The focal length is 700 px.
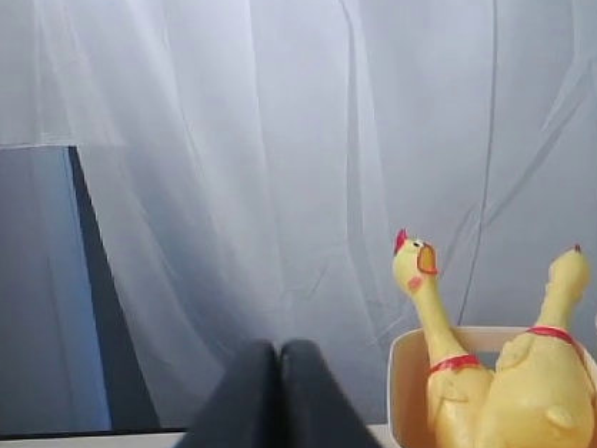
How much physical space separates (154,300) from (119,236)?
115mm

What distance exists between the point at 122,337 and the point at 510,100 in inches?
28.84

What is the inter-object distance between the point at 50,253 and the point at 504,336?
2.604ft

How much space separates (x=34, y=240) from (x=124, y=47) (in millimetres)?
451

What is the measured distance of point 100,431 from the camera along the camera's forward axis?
117.8cm

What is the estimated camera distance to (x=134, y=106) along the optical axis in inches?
36.54

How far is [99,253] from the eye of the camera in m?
1.175

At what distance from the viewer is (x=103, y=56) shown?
91.4 cm

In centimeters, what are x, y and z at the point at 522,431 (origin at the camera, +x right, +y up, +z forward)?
(18.1, -16.8, 58.8)

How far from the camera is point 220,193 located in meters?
0.938

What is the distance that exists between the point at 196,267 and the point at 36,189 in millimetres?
346

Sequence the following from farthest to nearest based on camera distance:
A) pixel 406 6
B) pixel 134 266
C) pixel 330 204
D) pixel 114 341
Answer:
pixel 114 341
pixel 134 266
pixel 330 204
pixel 406 6

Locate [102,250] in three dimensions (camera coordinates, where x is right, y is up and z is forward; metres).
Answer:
(-0.303, -0.041, 1.077)

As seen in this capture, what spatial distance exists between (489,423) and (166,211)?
0.541 metres

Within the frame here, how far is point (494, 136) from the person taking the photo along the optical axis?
2.929 feet

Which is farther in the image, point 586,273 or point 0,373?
point 0,373

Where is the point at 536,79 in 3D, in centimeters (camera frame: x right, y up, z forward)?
(28.9, 17.7, 86.7)

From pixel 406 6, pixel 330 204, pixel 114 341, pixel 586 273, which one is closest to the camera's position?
pixel 586 273

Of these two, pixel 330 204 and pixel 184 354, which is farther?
pixel 184 354

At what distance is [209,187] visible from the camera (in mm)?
939

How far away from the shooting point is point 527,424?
1.919ft

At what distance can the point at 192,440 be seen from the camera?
0.084 metres

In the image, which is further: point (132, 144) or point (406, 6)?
point (132, 144)
